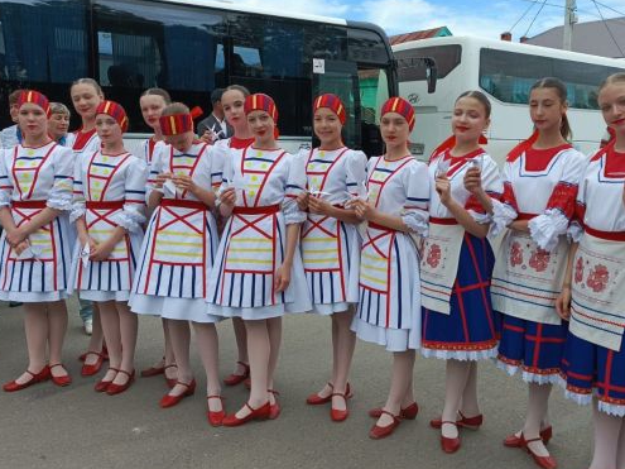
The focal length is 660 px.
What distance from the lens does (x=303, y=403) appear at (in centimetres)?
408

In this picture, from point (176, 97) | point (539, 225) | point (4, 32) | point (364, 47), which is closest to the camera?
point (539, 225)

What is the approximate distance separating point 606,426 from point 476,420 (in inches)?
34.3

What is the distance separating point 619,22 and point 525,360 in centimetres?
4828

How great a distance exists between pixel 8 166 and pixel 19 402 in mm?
1469

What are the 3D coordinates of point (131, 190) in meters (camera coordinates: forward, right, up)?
(4.03, -1.09, 0.27)

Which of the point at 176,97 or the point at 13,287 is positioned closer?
the point at 13,287

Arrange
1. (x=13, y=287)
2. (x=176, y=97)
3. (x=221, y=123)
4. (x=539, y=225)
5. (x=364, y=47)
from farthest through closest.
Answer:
(x=364, y=47) → (x=176, y=97) → (x=221, y=123) → (x=13, y=287) → (x=539, y=225)

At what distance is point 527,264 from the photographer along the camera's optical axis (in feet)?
10.3

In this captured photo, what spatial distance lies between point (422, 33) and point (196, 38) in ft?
30.6

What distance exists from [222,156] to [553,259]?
189 centimetres

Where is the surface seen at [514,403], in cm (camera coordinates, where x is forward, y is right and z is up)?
(403, 124, -104)

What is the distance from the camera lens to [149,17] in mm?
8667

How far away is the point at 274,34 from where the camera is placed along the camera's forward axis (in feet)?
31.7

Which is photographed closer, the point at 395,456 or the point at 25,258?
the point at 395,456

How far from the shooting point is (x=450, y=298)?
329 cm

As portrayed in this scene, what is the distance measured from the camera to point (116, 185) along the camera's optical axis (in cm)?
406

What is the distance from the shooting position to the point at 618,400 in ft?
8.93

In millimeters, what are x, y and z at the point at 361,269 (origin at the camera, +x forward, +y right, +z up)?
(3698, 278, -197)

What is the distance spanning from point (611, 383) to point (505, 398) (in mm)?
1425

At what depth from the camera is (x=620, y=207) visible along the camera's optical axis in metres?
2.70

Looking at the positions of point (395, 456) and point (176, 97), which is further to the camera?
point (176, 97)

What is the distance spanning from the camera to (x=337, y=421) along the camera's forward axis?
12.5 ft
